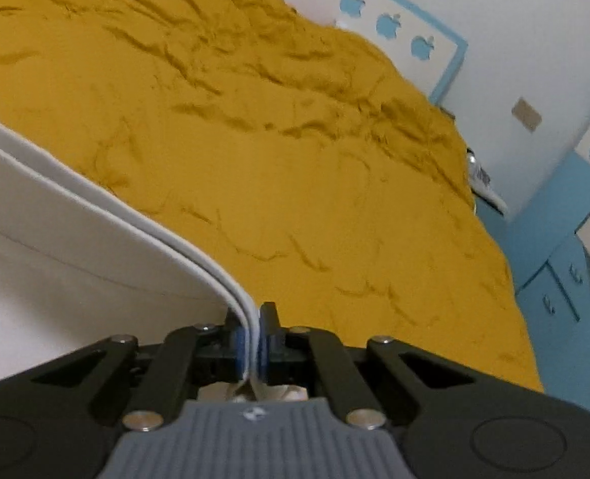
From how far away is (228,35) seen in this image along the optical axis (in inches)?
36.43

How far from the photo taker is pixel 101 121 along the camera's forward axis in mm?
379

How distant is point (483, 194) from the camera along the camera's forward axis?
1.274m

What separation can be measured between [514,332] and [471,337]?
155 mm

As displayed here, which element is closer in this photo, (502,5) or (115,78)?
(115,78)

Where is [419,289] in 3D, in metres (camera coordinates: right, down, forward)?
(0.151, 0.061, 0.436)

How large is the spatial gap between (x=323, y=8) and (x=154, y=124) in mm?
1229

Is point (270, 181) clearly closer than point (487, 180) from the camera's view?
Yes

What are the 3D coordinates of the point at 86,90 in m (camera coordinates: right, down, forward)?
(-0.274, -0.198, 0.416)

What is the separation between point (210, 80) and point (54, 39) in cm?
30.8

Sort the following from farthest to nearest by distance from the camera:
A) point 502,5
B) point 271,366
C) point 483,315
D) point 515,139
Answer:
point 515,139, point 502,5, point 483,315, point 271,366

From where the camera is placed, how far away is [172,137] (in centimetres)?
41.5

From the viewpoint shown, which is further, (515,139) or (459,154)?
(515,139)

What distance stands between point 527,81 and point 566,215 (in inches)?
24.68

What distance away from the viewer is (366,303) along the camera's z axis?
1.178 feet

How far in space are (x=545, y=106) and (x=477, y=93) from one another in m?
0.381

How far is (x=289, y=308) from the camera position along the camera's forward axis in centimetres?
30.2

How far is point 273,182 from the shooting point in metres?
0.455

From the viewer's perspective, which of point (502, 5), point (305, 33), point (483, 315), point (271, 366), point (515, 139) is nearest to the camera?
point (271, 366)

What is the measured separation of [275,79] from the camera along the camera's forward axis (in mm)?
844

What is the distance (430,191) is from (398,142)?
0.729ft

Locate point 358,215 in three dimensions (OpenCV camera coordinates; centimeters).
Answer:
(8.6, -3.1, 50.3)

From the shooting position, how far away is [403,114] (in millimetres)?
1003
